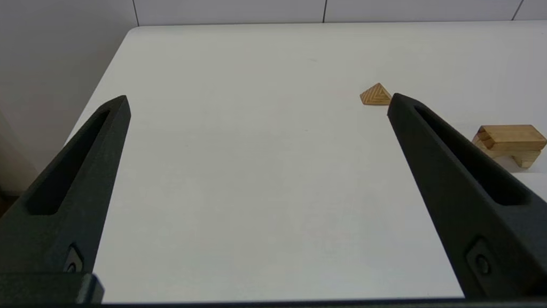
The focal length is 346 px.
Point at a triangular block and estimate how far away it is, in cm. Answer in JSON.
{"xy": [375, 95], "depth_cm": 51.4}
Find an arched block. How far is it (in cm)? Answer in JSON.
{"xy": [525, 160], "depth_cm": 40.2}
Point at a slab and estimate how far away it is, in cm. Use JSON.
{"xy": [512, 136], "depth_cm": 39.3}
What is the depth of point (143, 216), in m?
0.38
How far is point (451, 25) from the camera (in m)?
0.71
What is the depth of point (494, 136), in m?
0.40
